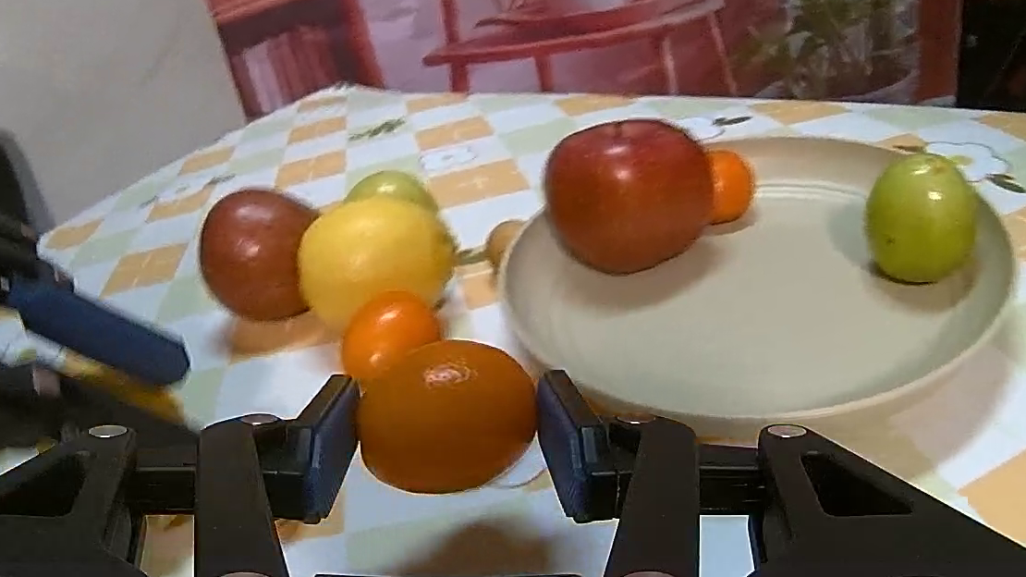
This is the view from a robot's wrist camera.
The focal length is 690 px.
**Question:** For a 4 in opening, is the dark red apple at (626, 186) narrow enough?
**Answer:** yes

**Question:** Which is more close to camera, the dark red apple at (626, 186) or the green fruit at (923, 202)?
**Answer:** the green fruit

